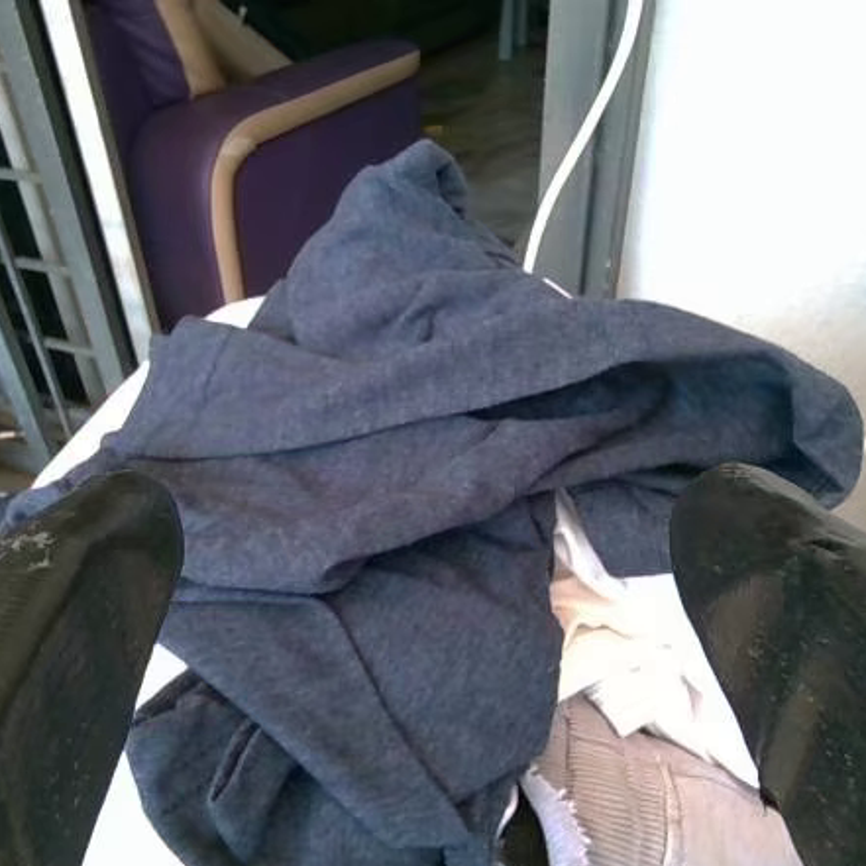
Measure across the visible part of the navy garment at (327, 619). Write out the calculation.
Actual size ≈ 15.7 cm
Edges: (155, 827), (593, 300)
Size in pixels = √((593 - 155)² + (827 - 300)²) = 685 px
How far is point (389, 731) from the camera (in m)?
0.19
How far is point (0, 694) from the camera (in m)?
0.06
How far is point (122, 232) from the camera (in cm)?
107.7
